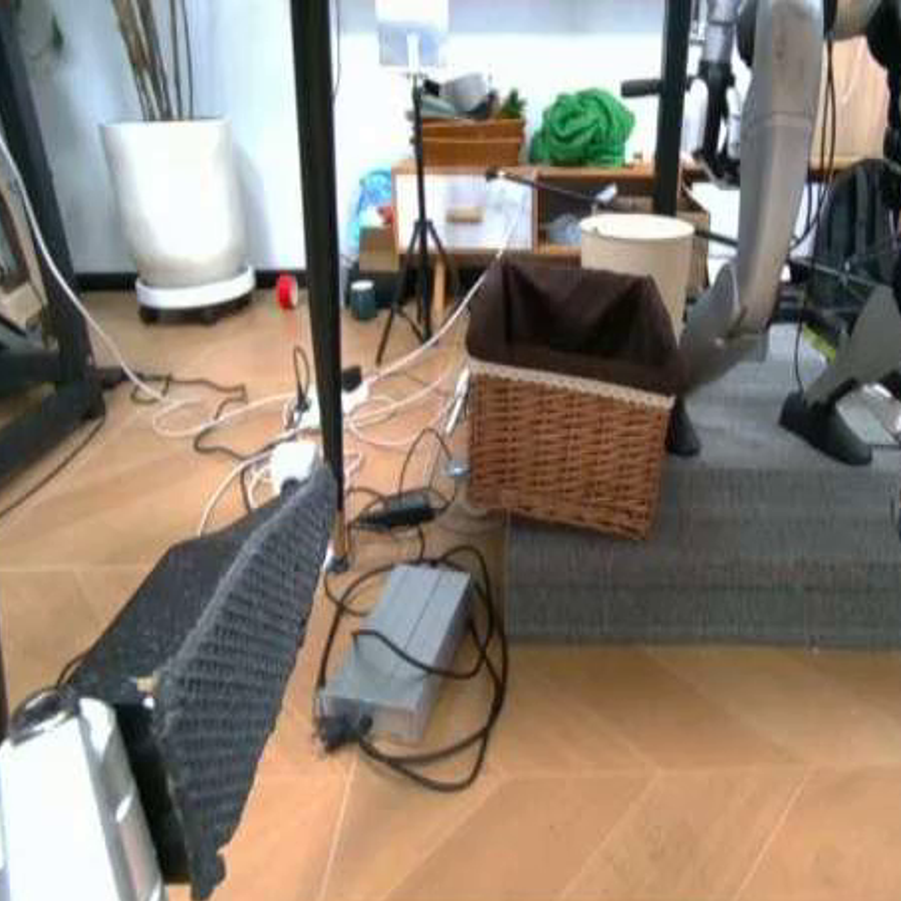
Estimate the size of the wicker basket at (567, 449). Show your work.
Real size ≈ 28.3 cm
Opposite edges: (471, 431), (660, 468)
Size in the image = √((660 - 471)² + (468 - 431)²) = 193 px
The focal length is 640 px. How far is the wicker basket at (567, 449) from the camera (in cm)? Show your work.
Depth = focal length · real size / size in the image = 640 · 28.3 / 193 = 93.8 cm
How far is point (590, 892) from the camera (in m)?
0.684
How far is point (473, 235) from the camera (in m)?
2.199
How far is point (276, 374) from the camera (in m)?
1.840
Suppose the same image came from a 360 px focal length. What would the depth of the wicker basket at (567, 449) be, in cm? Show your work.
Depth = focal length · real size / size in the image = 360 · 28.3 / 193 = 52.8 cm
